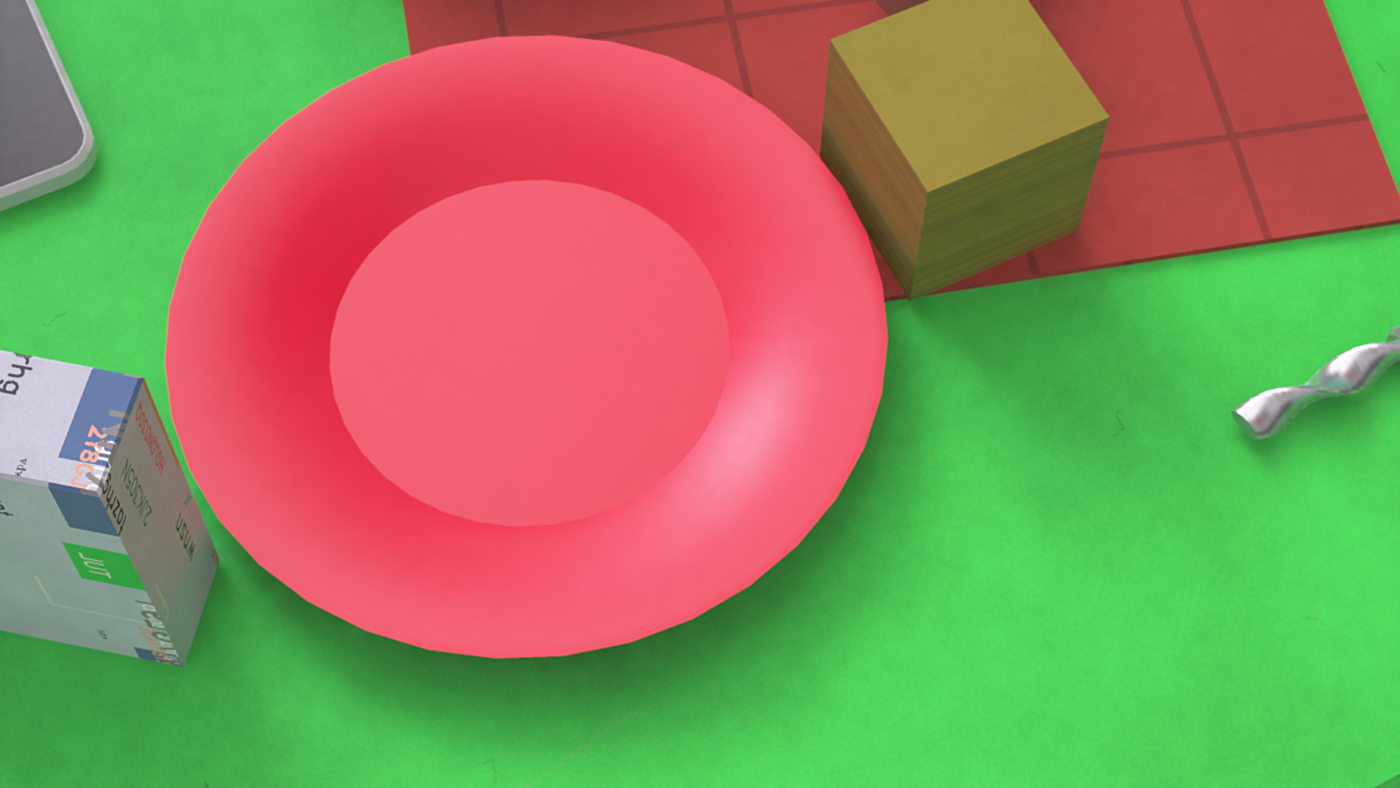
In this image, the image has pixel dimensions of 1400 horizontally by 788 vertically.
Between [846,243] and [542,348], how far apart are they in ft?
0.252

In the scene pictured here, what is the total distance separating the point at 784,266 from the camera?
0.556 metres

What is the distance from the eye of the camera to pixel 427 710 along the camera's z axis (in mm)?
515

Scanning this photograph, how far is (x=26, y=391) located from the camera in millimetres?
454

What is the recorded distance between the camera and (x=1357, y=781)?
0.508 metres

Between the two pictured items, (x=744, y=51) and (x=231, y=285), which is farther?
(x=744, y=51)

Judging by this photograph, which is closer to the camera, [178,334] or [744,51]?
[178,334]

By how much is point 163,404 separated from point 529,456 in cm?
9.0

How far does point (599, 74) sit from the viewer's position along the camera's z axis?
0.580 meters

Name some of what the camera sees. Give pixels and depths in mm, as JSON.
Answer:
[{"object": "block", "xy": [959, 137], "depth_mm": 530}]

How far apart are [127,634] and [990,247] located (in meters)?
0.221

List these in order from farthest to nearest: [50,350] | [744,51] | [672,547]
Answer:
[744,51] > [50,350] > [672,547]

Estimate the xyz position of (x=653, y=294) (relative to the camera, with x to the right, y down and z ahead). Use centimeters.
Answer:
(-1.1, -2.4, 56.0)

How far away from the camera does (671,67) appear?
1.902 ft

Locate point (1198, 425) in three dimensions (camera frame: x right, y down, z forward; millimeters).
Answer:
(118, 7, 551)

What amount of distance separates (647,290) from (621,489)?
0.054 m

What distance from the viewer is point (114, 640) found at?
0.513 meters

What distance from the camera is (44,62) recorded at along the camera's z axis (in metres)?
0.590
